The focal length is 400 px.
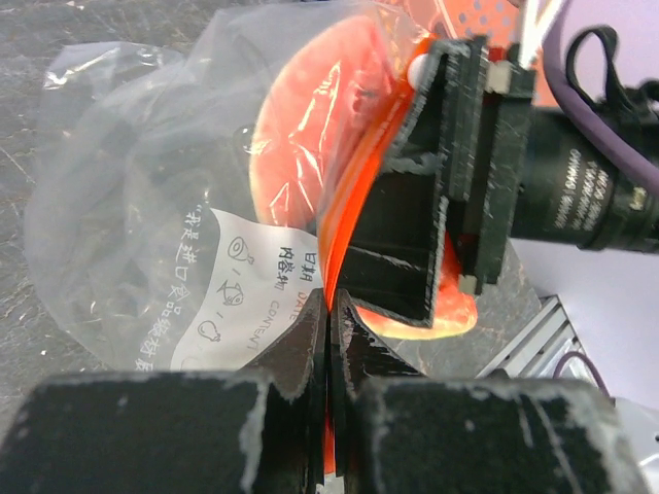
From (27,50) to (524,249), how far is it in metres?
0.654

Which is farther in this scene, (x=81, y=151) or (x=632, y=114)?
(x=81, y=151)

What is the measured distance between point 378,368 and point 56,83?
14.31 inches

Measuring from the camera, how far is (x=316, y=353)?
0.291 ft

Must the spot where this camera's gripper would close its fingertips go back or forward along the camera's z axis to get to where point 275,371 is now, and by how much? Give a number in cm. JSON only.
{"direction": "back", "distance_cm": 7.0}

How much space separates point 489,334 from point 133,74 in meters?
0.492

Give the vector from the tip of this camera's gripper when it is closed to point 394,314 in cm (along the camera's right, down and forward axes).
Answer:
(2.5, 0.7, 0.8)

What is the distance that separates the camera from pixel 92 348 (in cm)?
27.5

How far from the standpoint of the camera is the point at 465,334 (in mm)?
494

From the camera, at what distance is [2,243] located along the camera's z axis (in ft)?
0.870

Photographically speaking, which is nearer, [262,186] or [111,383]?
[111,383]

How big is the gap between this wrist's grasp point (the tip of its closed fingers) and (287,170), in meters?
0.064

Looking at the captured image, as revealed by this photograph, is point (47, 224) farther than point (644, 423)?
No

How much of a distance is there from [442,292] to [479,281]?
2.3 cm

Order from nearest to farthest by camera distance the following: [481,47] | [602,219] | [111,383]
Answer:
[111,383]
[481,47]
[602,219]

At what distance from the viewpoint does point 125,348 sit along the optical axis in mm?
288

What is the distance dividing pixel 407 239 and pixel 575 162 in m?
0.067

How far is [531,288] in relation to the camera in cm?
61.0

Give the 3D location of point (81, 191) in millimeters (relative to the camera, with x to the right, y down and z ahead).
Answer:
(-192, -41, 301)

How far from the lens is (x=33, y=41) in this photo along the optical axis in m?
0.316

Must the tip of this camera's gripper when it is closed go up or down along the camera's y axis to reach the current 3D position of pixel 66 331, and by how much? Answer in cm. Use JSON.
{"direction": "down", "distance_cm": 3.9}

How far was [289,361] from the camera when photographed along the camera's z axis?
84mm

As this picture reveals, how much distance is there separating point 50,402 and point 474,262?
0.490ft

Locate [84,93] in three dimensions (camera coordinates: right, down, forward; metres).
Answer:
(-0.205, -0.125, 0.325)

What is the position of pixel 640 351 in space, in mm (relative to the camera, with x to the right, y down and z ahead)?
(439, 151, 572)

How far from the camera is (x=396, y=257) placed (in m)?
0.155

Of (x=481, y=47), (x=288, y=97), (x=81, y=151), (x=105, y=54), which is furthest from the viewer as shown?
(x=105, y=54)
